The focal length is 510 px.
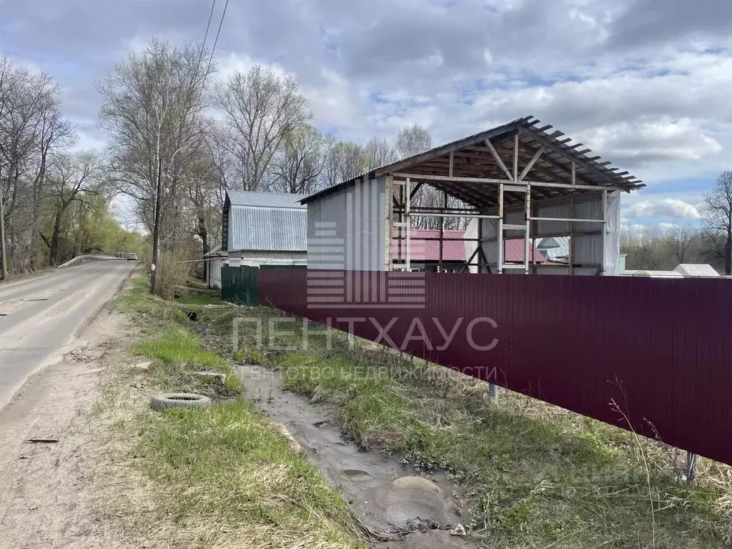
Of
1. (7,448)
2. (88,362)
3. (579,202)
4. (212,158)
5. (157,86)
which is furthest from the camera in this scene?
(212,158)

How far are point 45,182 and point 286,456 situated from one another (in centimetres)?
4296

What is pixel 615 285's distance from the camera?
4.79 meters

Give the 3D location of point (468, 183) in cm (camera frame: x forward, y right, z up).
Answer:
(1521, 308, 274)

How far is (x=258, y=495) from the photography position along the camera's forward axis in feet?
11.8

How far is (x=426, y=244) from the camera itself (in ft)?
89.2

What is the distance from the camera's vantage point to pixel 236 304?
21.0 m

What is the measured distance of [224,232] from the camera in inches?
1235

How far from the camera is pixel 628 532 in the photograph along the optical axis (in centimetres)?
358

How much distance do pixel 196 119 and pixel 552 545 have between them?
104ft

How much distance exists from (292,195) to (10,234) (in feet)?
57.0

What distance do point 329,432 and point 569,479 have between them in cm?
287

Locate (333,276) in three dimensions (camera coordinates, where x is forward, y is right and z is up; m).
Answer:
(12.88, -0.83, -0.05)

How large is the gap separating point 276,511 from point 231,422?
1996 mm

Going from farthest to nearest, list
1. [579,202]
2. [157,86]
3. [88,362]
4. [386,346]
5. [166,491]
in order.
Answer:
[157,86]
[579,202]
[386,346]
[88,362]
[166,491]

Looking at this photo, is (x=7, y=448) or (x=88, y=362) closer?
(x=7, y=448)

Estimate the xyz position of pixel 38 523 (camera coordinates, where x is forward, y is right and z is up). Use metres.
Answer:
(3.23, -2.09, -1.59)

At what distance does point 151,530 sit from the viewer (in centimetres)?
314

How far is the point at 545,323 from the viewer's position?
224 inches

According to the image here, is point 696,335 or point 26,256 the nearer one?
point 696,335

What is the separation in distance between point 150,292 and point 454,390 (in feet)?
55.7

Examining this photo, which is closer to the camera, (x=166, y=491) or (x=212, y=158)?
(x=166, y=491)

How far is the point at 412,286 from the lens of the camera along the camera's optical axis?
8.84 metres
